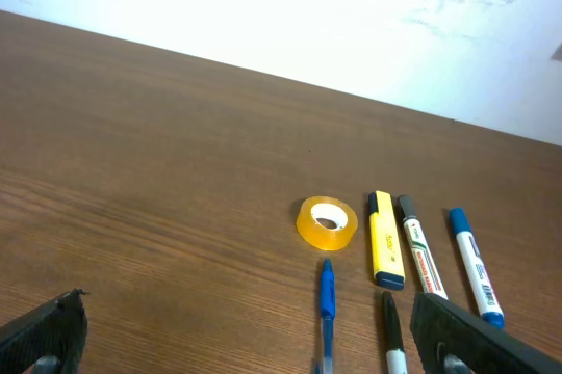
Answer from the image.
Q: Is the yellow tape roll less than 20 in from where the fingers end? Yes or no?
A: yes
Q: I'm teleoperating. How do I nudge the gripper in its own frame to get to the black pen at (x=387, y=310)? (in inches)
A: right 4 in, down 5 in, forward 5 in
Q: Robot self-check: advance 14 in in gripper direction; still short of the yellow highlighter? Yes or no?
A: no
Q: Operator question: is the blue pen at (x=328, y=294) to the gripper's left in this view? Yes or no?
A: no
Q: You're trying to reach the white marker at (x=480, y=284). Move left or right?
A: right
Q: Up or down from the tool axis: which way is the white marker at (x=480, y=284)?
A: down
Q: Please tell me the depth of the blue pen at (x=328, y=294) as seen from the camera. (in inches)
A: 10 in
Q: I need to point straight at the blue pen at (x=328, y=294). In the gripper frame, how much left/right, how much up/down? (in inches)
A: right 2 in, down 5 in
